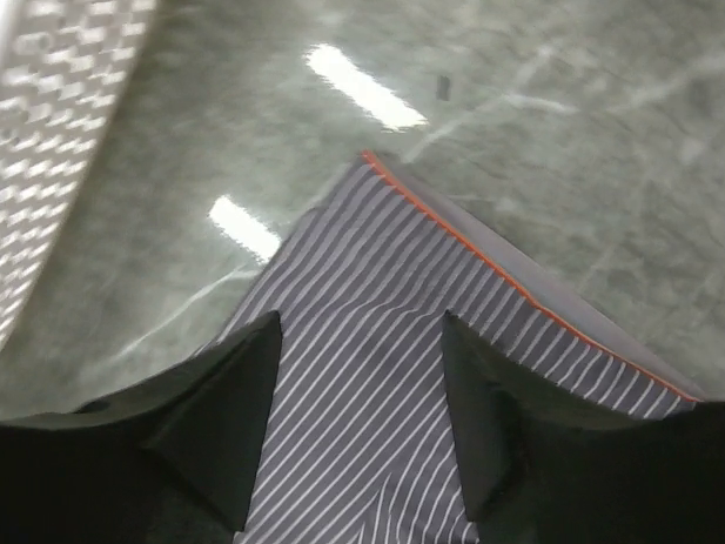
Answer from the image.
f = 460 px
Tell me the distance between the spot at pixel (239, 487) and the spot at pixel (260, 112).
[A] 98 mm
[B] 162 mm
B

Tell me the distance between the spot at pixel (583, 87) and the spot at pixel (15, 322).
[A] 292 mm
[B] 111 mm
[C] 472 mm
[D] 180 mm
A

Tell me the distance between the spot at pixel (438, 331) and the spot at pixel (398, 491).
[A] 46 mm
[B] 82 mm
B

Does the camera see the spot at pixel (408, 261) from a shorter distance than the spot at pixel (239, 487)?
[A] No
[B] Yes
A

